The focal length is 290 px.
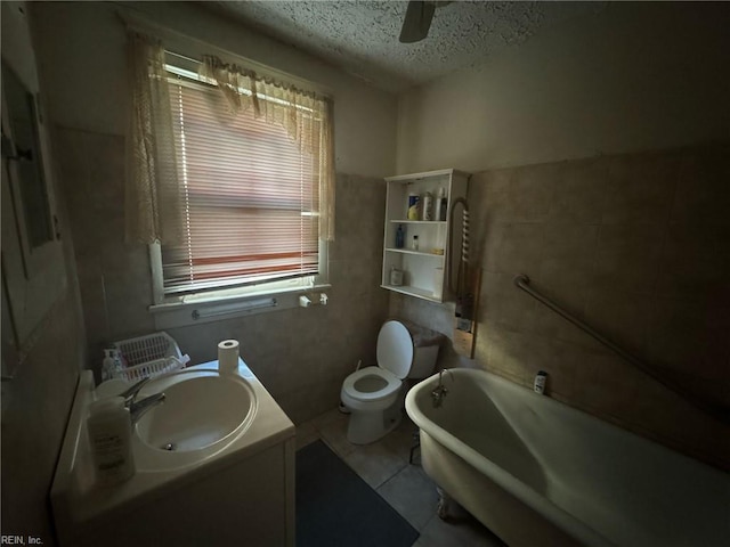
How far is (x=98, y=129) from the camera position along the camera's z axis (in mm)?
1326

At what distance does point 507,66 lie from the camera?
1.76 meters

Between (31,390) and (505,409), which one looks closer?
(31,390)

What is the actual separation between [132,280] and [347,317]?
1399 mm

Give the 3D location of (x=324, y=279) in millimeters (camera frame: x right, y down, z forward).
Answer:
(-307, 48, 2203)

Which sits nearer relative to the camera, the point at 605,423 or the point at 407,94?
the point at 605,423

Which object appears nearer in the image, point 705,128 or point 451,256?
point 705,128

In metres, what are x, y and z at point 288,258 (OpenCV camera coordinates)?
(-0.54, -0.11, 2.03)

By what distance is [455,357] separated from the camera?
2158 mm

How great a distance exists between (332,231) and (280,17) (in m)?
1.21

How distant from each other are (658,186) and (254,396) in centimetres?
202

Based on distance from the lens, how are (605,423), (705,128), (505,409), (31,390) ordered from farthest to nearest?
(505,409), (605,423), (705,128), (31,390)

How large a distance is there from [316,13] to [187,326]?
1820 mm

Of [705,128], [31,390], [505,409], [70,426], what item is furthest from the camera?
[505,409]

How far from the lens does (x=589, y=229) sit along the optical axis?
1521 millimetres

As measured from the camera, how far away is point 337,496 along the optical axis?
168cm

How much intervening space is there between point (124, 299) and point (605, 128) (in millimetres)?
2562

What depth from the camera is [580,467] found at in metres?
1.55

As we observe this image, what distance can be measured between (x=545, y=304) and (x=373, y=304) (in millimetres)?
1281

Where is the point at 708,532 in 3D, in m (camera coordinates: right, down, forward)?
(1.40, 1.06, 1.18)

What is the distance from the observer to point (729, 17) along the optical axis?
1.14 metres

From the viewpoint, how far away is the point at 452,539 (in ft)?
4.78

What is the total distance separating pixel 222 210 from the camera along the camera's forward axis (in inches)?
67.2
